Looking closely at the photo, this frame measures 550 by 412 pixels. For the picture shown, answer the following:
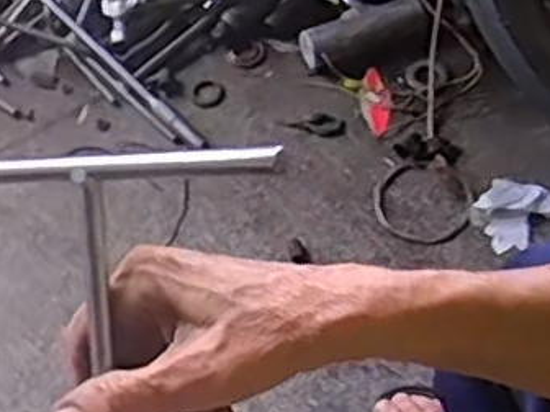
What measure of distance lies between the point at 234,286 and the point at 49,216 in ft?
2.583

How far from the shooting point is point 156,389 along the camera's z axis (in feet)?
1.167

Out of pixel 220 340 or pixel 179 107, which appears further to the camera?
pixel 179 107

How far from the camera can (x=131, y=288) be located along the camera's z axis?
37.8 cm

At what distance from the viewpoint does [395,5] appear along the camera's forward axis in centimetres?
121.4

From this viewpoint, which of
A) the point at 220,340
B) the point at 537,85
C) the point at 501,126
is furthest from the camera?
the point at 501,126

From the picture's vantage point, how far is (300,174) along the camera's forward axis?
1116mm

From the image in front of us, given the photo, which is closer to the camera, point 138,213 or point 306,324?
point 306,324

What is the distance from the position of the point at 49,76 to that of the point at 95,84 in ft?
0.212

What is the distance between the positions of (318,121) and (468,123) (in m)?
0.179

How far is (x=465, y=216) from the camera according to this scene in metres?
1.085

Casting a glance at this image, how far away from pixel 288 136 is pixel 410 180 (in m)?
0.160

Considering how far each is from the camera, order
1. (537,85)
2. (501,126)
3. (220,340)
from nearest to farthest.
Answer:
1. (220,340)
2. (537,85)
3. (501,126)

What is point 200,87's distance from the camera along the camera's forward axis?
3.994ft

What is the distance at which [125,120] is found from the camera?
1183mm

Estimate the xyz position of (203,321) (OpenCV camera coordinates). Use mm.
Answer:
(-27, 43, 370)

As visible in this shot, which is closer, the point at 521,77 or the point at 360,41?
the point at 521,77

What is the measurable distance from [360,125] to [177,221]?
25.1 cm

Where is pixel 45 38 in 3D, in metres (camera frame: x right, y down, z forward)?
(-0.286, -0.208, 1.226)

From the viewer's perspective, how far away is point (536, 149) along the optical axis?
1.156 metres

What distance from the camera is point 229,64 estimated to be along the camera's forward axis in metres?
1.227

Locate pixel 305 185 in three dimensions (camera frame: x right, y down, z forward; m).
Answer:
(0.034, -0.023, 1.113)

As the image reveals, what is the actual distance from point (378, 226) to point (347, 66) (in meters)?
0.233
